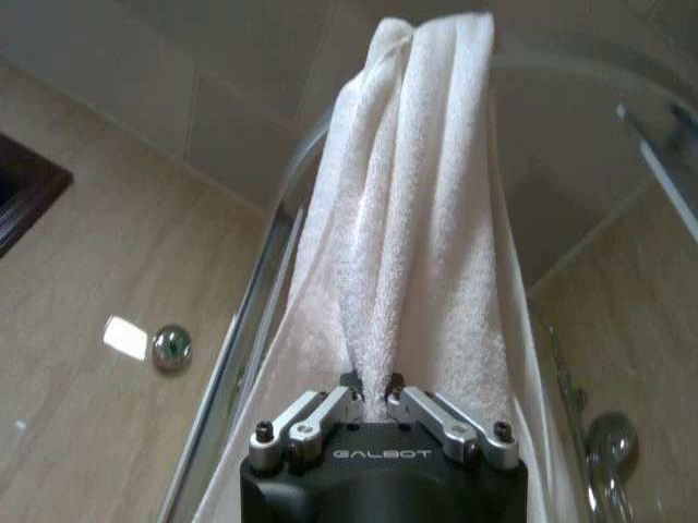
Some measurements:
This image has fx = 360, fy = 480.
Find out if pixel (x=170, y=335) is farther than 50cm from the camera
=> yes
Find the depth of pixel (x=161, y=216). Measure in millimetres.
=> 1054mm
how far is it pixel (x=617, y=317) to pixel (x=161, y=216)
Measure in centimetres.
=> 128.2cm
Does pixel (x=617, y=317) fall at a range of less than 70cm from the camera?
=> no
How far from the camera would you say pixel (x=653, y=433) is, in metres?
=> 0.759m
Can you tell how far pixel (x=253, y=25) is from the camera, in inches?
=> 35.5in
